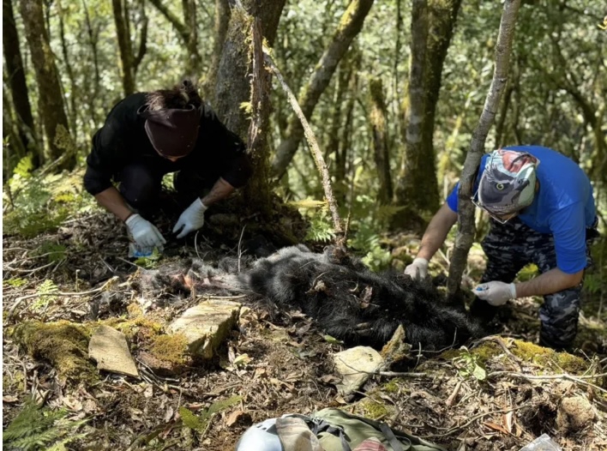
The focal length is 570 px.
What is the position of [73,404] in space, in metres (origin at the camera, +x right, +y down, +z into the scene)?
(-1.02, 0.79, 2.55)

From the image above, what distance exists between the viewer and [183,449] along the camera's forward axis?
2354 mm

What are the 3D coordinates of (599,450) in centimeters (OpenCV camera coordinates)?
(134, 102, 260)

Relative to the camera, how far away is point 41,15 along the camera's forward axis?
6.09 meters

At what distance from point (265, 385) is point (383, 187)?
4439 millimetres

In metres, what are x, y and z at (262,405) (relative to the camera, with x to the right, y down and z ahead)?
(-0.19, 0.85, 2.72)

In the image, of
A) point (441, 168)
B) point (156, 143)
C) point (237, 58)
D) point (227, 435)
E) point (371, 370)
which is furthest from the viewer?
point (441, 168)

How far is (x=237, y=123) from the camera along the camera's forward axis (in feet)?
15.1

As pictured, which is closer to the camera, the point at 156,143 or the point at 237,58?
the point at 156,143

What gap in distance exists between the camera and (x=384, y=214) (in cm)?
555

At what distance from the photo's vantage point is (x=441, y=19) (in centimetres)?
584

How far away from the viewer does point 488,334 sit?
3.91 metres

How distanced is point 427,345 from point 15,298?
243 cm

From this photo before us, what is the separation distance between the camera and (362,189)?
8.85m

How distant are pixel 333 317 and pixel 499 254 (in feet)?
5.64

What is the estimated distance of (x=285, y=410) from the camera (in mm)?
2725

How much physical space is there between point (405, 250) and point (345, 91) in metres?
4.85

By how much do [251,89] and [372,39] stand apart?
578 centimetres

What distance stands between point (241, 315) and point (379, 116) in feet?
12.8

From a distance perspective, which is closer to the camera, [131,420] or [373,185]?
[131,420]

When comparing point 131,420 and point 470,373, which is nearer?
point 131,420

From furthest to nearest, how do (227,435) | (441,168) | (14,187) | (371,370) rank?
(441,168)
(14,187)
(371,370)
(227,435)

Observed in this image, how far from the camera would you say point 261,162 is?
431cm
